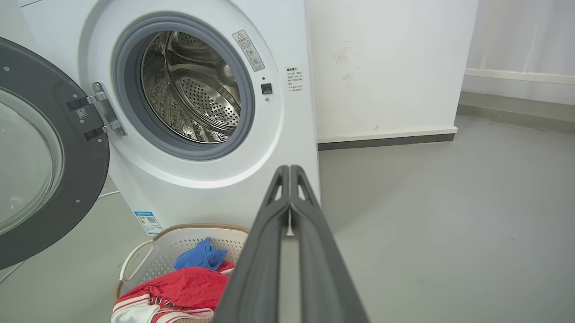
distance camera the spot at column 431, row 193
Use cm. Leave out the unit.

80.6

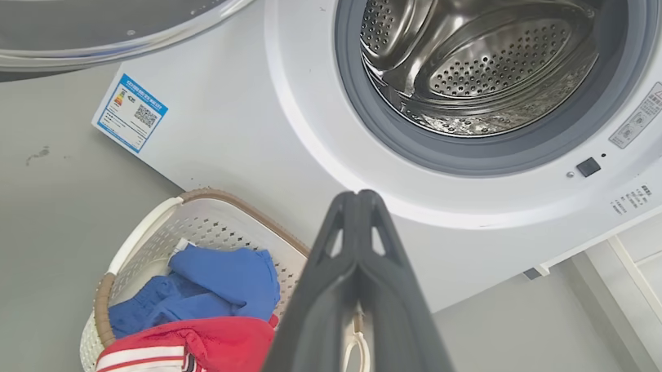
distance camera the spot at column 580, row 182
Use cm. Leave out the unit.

48.9

